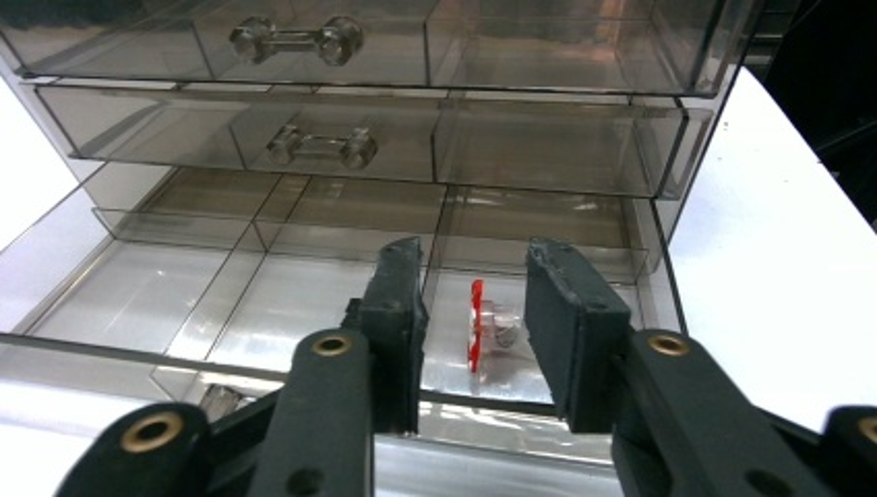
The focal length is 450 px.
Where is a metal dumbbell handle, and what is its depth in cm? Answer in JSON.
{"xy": [257, 38], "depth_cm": 12.6}
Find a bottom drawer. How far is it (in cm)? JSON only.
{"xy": [178, 284], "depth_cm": 17.7}
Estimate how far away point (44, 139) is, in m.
0.277
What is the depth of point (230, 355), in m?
0.152
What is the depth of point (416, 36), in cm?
12.4
